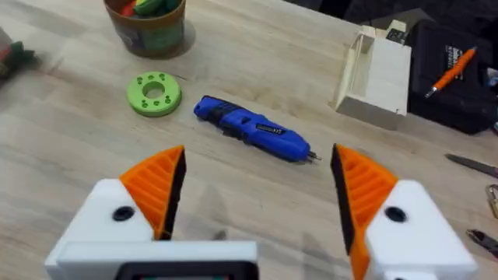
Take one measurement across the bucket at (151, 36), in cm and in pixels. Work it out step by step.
Real size ≈ 11.8 cm
Edges: (115, 28), (184, 28)
Size in pixels = 184 − 115 = 69 px
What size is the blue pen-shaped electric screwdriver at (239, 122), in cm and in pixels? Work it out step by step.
Real size ≈ 22.1 cm
Edges: (197, 104), (316, 155)
Size in pixels = √((316 − 197)² + (155 − 104)²) = 129 px
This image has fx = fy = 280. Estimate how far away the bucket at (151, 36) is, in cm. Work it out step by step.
Distance from the camera = focal length × real size / size in pixels = 280 × 11.8 / 69 = 47.9 cm
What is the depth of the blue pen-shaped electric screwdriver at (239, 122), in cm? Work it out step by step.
Distance from the camera = focal length × real size / size in pixels = 280 × 22.1 / 129 = 48.0 cm
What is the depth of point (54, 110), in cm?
47.7
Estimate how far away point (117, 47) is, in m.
0.558
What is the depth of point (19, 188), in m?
0.412
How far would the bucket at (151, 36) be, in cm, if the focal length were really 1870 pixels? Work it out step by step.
Distance from the camera = focal length × real size / size in pixels = 1870 × 11.8 / 69 = 319.8 cm
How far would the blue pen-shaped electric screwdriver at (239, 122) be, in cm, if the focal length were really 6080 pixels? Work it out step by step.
Distance from the camera = focal length × real size / size in pixels = 6080 × 22.1 / 129 = 1041.6 cm
